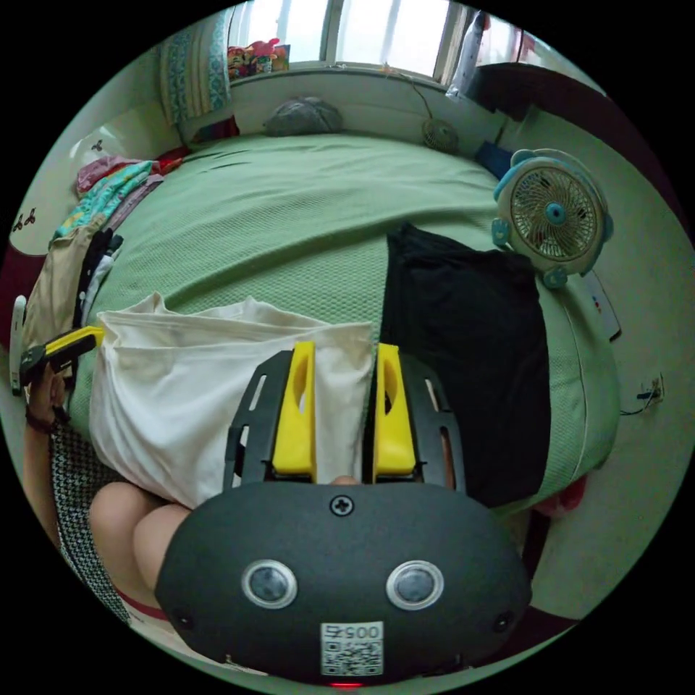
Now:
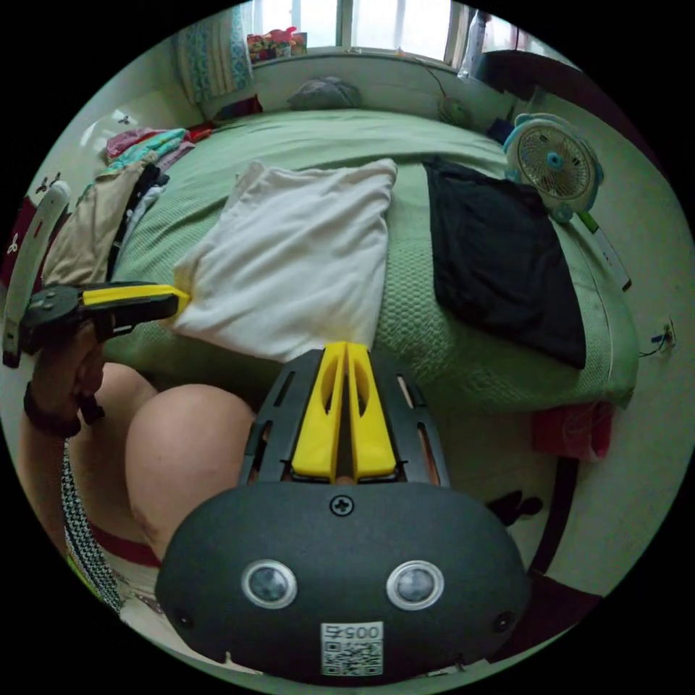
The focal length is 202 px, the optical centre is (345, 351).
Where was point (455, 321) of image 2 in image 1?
hidden
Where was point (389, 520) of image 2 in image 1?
on the gripper
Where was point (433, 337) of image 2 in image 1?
hidden
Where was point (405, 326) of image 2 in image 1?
hidden
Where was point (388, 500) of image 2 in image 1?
on the gripper
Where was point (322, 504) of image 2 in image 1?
on the gripper
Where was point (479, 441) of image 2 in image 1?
hidden
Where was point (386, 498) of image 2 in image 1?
on the gripper
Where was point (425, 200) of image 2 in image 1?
[376, 322]
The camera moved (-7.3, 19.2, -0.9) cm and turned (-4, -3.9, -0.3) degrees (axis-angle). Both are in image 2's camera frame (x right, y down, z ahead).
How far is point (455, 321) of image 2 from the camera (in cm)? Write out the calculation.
In image 1: hidden, so can't triangulate
Estimated depth: about 20.4 cm
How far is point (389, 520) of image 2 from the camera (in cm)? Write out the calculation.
In image 1: it moves with the camera, so can't triangulate
Estimated depth: about 4.2 cm
